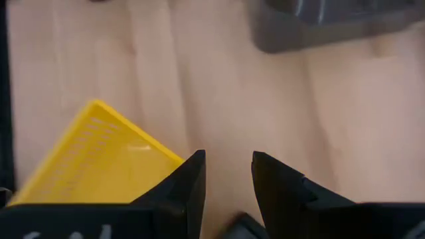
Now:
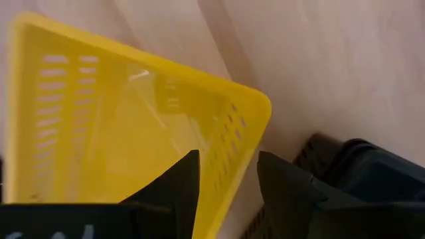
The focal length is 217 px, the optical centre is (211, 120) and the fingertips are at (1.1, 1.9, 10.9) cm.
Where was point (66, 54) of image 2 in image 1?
[104, 120]
